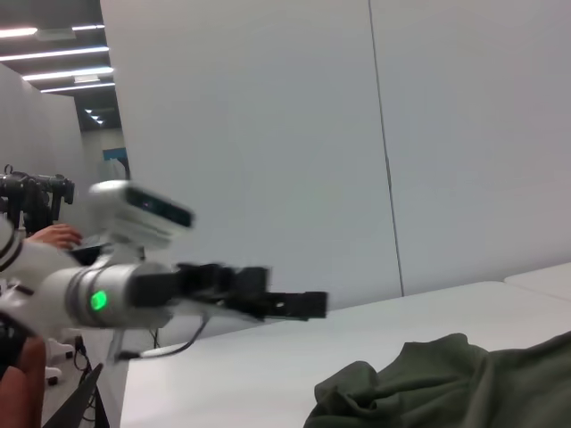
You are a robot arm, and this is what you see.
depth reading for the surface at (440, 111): 89.9 centimeters
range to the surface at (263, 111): 83.0 centimeters
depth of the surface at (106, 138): 502.6 centimeters
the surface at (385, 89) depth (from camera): 87.3 centimeters
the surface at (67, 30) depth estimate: 529.7 centimeters
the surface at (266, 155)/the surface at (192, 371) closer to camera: The surface at (192, 371)
